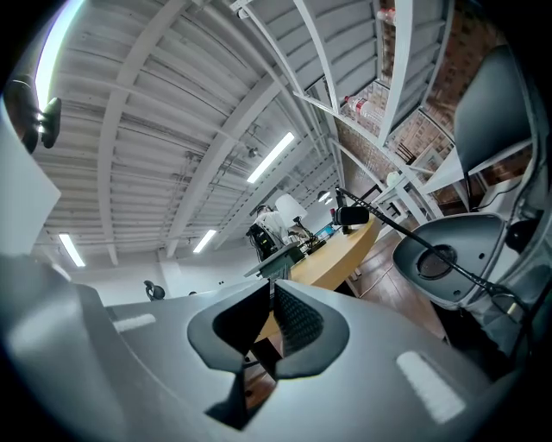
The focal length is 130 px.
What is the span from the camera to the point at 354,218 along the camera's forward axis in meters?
0.285
